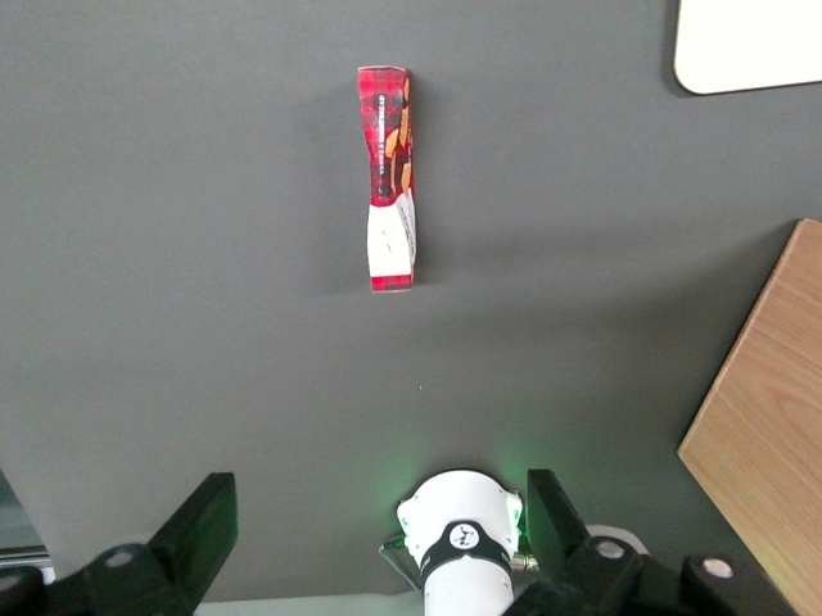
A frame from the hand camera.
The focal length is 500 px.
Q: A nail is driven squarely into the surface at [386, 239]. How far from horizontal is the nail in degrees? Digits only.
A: 88
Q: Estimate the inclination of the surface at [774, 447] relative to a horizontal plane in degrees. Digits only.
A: 89
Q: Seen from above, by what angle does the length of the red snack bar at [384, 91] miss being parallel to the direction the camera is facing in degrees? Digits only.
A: 3
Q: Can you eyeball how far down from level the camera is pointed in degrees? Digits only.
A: 66
